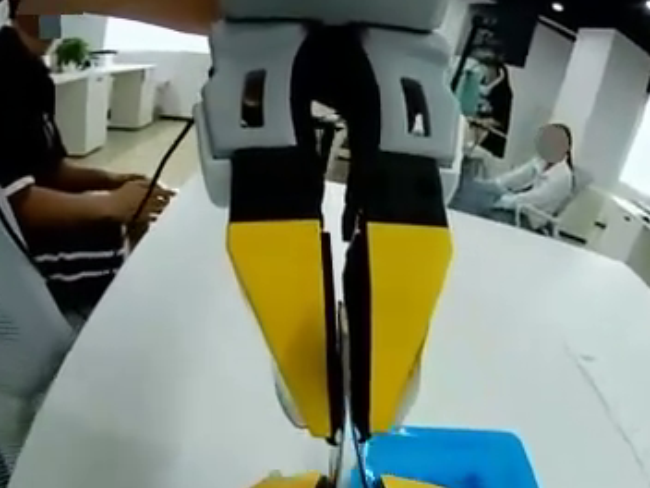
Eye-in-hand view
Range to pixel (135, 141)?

3.42 metres.

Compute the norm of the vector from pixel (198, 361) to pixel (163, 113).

4.64 metres.

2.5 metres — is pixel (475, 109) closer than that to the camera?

Yes.

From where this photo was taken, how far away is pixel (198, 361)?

0.31 metres.

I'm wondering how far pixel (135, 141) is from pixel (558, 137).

3.55 metres.

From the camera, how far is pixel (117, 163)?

2.80 metres.

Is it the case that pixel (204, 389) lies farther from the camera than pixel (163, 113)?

No.

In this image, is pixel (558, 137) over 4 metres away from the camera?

No.

